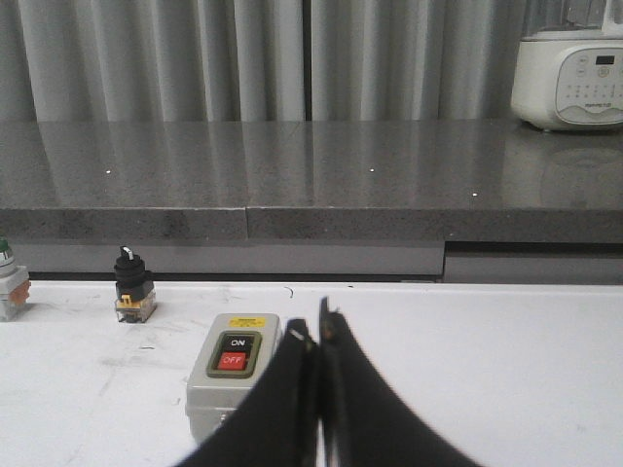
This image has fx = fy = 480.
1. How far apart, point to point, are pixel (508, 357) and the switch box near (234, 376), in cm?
24.6 centimeters
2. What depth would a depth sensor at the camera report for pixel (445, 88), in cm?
110.3 centimeters
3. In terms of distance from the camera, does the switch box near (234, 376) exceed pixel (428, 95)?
No
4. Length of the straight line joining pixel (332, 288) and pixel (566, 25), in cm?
67.1 centimeters
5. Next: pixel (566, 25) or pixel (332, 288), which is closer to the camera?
Pixel (332, 288)
